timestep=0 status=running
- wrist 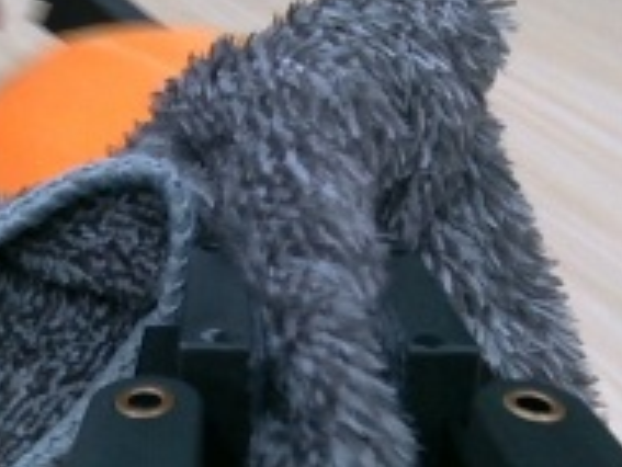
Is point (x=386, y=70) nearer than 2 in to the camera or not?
no
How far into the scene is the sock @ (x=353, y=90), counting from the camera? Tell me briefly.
Around 3.8 in.
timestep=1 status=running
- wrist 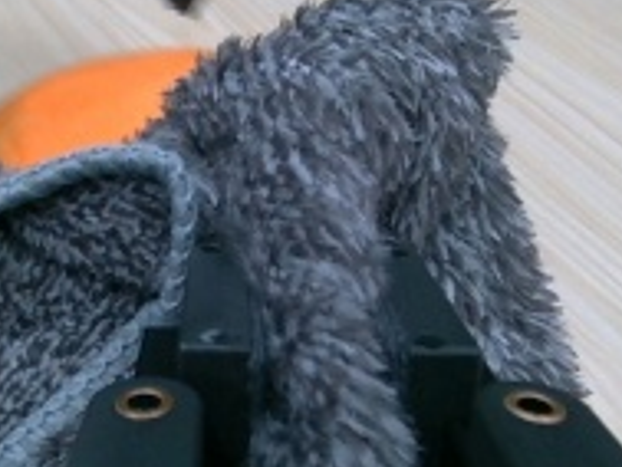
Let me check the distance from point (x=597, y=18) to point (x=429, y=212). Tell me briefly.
Roughly 13.7 in.
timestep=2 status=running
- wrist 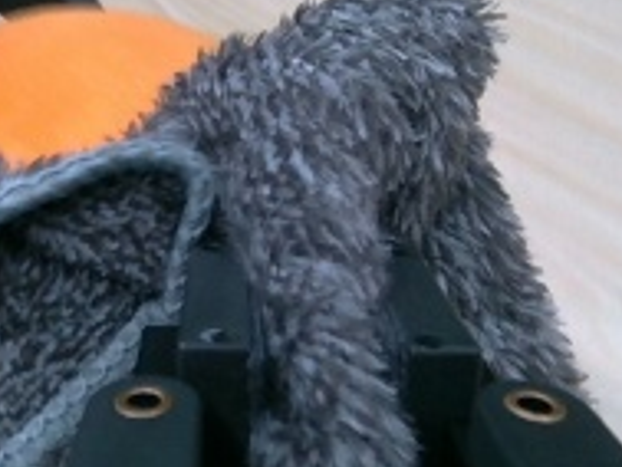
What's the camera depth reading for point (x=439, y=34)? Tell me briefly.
The depth is 3.8 in.
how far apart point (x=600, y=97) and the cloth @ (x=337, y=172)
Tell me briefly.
It comes to 8.4 in.
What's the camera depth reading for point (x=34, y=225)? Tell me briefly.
About 3.5 in from the camera.
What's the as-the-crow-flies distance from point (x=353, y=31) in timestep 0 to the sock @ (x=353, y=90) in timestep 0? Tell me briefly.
About 0.4 in.
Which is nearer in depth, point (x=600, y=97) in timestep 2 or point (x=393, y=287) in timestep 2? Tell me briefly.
Going with point (x=393, y=287) in timestep 2.
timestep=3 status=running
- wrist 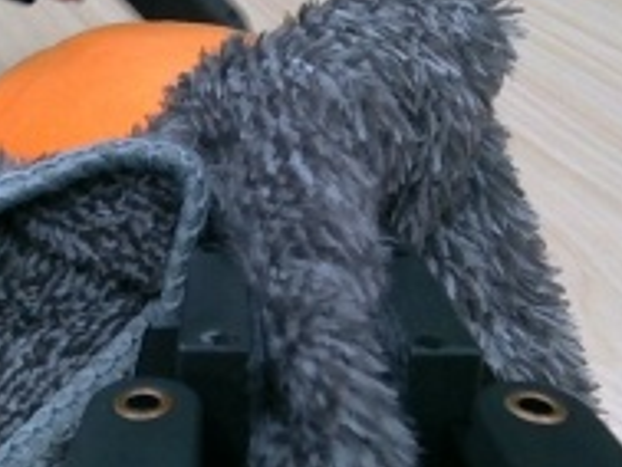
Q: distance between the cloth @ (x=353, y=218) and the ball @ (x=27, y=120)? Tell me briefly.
~2.8 in
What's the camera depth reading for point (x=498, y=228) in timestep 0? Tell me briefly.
About 4.2 in from the camera.
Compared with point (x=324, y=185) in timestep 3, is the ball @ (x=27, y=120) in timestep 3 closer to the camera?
no
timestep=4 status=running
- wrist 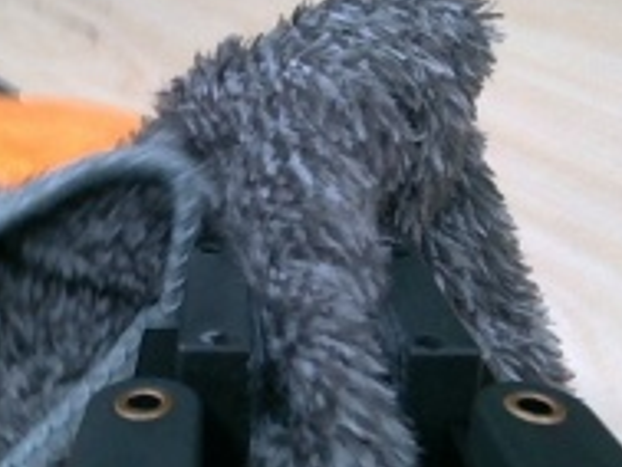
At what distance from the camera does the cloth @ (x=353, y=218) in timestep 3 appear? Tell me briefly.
Maybe 3.4 in.
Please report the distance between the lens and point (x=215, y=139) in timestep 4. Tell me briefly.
I'd say 3.6 in.
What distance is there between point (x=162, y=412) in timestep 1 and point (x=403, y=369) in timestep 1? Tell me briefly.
They're about 1.0 in apart.
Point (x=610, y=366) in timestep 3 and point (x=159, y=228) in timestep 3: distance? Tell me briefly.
~6.2 in
